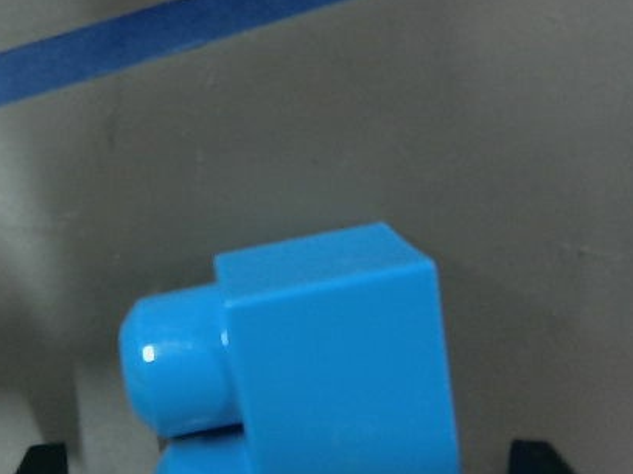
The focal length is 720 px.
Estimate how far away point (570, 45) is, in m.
0.153
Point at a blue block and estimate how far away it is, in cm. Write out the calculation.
Position in the image: (291, 376)
Edge pixels: (152, 426), (450, 390)
Size in pixels = √((450 − 152)² + (426 − 390)²) = 300 px
Physical size ≈ 5.5 cm
Distance = focal length × physical size ÷ size in pixels = 720 × 5.5 ÷ 300 = 13.2 cm
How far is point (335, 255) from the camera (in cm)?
13.9
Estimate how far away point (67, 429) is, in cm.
15.9
